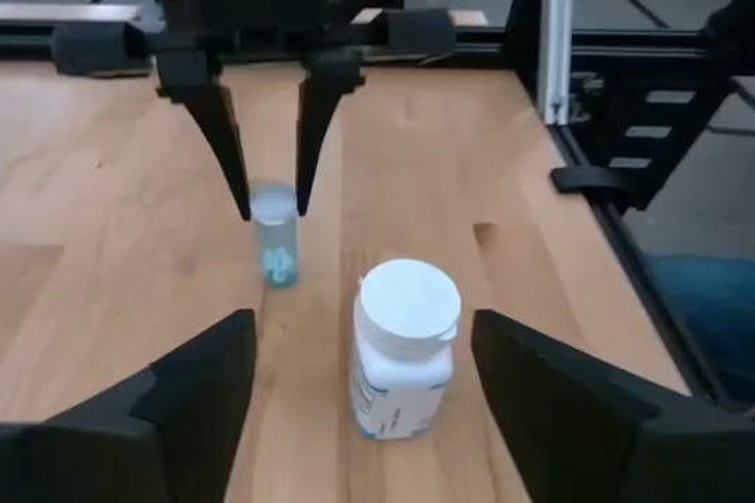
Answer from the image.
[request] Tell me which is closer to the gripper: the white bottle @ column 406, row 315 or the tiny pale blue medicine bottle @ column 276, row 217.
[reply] the white bottle
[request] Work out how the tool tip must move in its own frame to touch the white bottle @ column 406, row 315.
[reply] 2.2 cm right, 2.2 cm down and 5.3 cm forward
